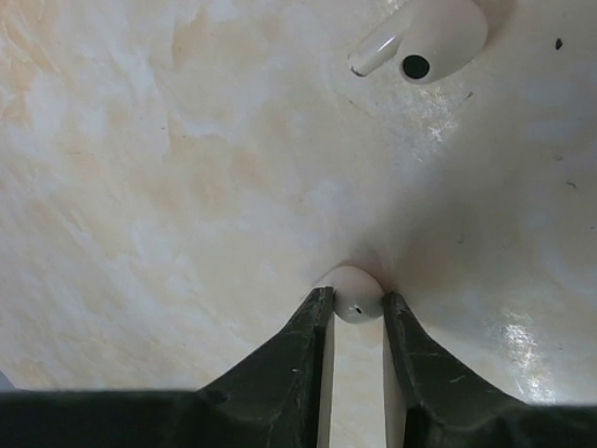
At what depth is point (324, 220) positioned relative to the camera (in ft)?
0.487

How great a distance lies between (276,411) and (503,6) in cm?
8.2

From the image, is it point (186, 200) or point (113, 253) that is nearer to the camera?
point (186, 200)

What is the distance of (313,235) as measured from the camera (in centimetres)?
15.5

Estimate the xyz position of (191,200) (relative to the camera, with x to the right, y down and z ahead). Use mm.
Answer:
(-36, -8, 180)

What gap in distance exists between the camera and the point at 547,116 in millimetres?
97

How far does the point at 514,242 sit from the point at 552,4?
53 millimetres

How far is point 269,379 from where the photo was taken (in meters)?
0.084

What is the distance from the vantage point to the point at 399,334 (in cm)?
10.5

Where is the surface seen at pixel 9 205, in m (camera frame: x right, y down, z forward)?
(-0.144, -0.009, 0.270)

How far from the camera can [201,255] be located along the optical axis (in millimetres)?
195

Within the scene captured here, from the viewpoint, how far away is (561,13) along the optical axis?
86mm

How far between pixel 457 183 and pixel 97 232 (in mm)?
172

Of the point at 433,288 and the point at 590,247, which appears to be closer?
the point at 590,247

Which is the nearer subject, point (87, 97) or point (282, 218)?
point (282, 218)

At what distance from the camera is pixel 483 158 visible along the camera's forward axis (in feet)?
0.359

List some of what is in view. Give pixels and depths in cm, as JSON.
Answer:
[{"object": "tabletop", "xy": [147, 182], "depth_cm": 19.0}, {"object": "white earbud", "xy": [350, 283], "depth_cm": 15.0}]

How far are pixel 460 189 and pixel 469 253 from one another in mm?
18
